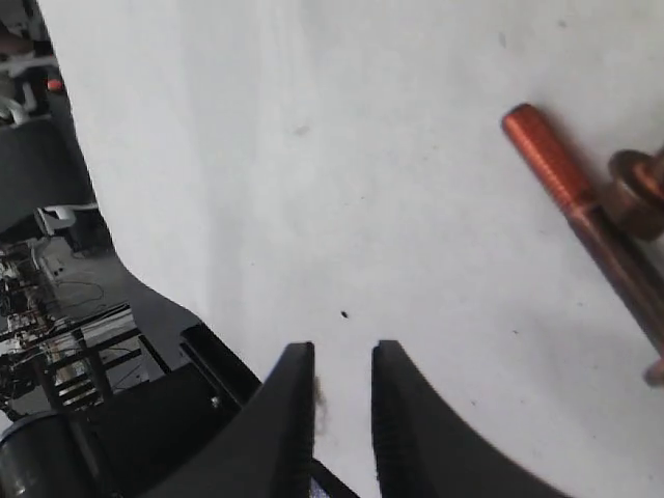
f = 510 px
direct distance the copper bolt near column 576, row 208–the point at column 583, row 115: 2.0 centimeters
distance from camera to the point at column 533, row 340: 14.0 centimeters
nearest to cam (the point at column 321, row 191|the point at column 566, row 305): the point at column 566, row 305
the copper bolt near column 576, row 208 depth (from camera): 11.3 centimeters
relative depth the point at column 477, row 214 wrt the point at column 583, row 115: 3.3 centimeters
